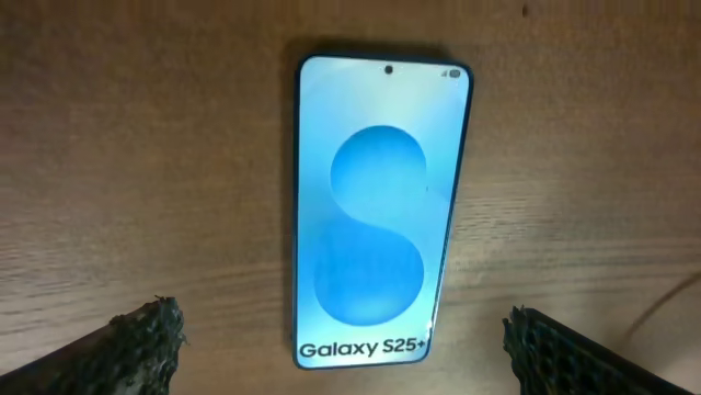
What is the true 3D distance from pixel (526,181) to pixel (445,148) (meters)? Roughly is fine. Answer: 0.06 meters
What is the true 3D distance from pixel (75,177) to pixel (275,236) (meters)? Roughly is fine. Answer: 0.09 meters
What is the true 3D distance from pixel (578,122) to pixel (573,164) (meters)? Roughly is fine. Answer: 0.02 meters
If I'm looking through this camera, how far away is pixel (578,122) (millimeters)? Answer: 178 millimeters
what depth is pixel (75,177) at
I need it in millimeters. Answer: 147 millimeters
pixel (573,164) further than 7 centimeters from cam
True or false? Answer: true
